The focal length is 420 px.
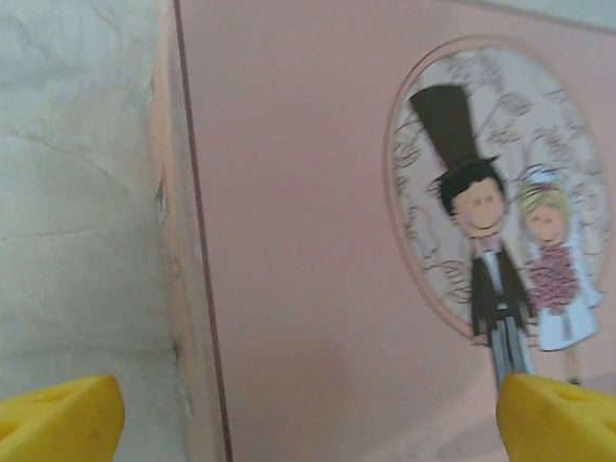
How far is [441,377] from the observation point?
13.0cm

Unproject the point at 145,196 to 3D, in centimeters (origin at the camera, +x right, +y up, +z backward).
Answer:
(-7.0, 1.5, -18.1)

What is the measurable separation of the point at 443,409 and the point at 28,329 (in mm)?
151

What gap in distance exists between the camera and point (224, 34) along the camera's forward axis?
0.114 meters

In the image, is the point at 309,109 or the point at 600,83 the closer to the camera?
the point at 309,109

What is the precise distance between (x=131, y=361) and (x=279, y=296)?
94mm

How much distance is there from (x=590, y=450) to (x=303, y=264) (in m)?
0.072

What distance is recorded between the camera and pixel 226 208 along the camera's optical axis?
0.107 metres

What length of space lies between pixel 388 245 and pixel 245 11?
0.258ft

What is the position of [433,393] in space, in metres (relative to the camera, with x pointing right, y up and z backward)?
(0.039, -0.050, -0.128)

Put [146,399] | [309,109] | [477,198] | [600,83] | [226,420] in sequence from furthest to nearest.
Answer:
[600,83] > [146,399] > [477,198] > [309,109] > [226,420]

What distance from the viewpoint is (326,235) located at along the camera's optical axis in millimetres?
119

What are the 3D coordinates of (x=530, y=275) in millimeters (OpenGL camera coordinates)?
(82, -17, -153)

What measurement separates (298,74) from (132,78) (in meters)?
0.101

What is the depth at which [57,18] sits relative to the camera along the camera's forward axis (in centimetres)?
17.6

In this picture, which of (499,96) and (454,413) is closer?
(454,413)

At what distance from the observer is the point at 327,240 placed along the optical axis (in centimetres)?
11.8

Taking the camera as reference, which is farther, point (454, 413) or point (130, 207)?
point (130, 207)

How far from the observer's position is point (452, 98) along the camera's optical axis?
0.147 metres

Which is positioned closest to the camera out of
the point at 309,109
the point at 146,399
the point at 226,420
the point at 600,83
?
the point at 226,420

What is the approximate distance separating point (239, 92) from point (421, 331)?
0.088 metres

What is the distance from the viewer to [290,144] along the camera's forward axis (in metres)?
0.118

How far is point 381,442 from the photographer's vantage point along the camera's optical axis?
11.8 centimetres
